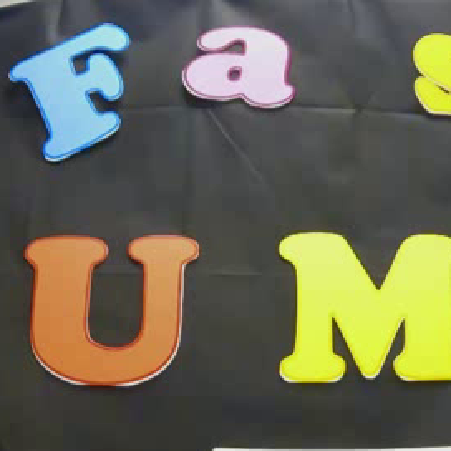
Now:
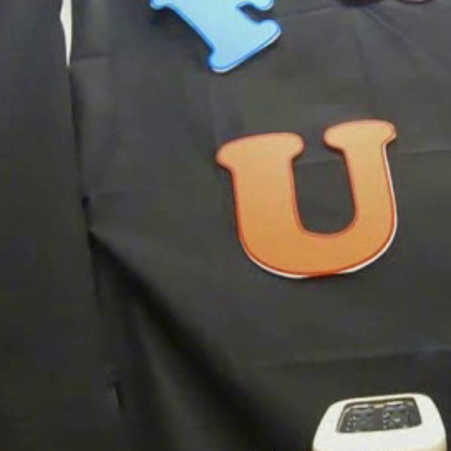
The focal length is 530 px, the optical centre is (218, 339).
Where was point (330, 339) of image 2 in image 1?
[101, 445]
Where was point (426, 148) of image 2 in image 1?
[227, 270]
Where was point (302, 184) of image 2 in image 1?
[98, 293]
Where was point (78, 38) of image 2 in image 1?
out of view
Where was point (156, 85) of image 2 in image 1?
out of view
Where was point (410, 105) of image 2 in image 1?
[223, 222]
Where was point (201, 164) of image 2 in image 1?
[11, 256]
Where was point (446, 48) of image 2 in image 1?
[279, 164]
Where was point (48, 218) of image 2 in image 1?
out of view
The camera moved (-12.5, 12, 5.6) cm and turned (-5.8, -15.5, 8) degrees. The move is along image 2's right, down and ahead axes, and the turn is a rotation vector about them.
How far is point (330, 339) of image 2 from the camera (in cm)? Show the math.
Same point in image 1: (101, 445)
Lens distortion: too large to triangulate
Depth ≈ 83.6 cm
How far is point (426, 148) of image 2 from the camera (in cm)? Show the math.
Same point in image 1: (227, 270)
Lens distortion: too large to triangulate
Depth ≈ 79.1 cm
